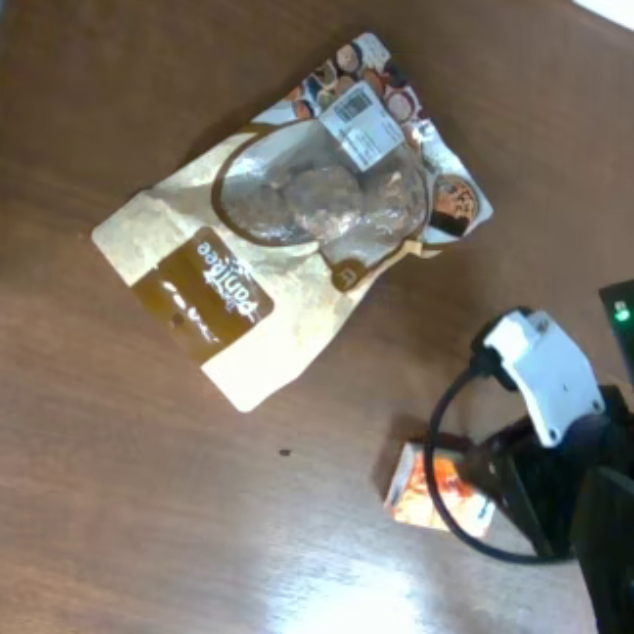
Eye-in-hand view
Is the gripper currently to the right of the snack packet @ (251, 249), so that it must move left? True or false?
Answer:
true
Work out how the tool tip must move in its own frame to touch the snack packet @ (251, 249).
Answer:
left by 1.2cm; down by 8.8cm; forward by 30.5cm
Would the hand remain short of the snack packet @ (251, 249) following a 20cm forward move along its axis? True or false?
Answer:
true
